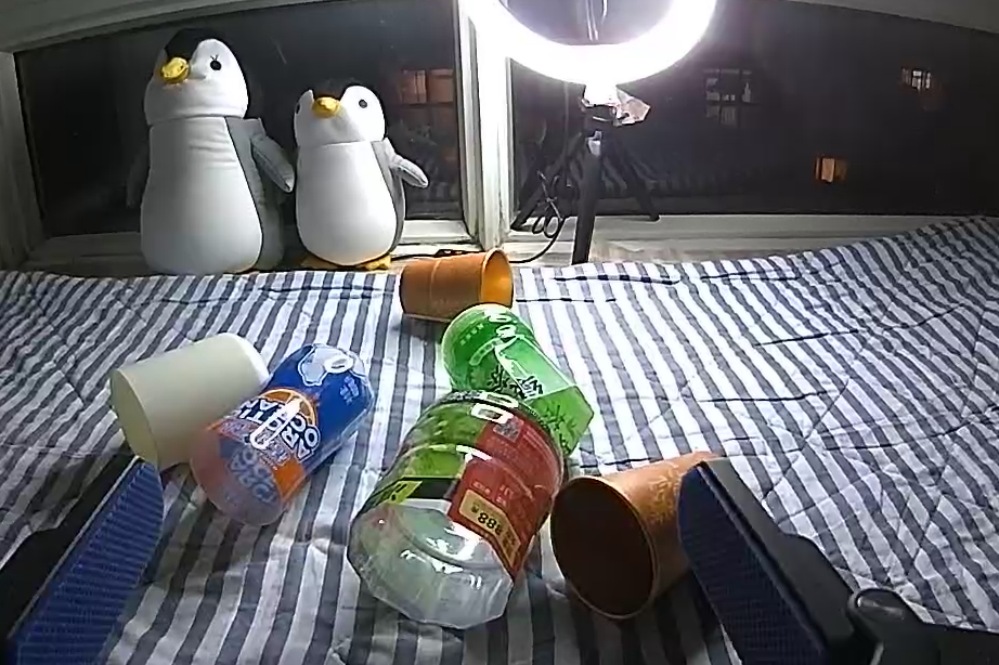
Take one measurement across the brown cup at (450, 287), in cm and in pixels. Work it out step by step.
Physical size ≈ 9.7 cm
Edges: (400, 293), (512, 281)
Size in the image = √((512 − 400)² + (293 − 281)²) = 113 px
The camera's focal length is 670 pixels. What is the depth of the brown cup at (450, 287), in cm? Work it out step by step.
Distance from the camera = focal length × physical size / size in the image = 670 × 9.7 / 113 = 57.5 cm
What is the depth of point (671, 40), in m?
0.571
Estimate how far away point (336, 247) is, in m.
0.742
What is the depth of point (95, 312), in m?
0.647
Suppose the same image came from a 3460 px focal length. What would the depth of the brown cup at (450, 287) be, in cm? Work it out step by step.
Distance from the camera = focal length × physical size / size in the image = 3460 × 9.7 / 113 = 297.0 cm
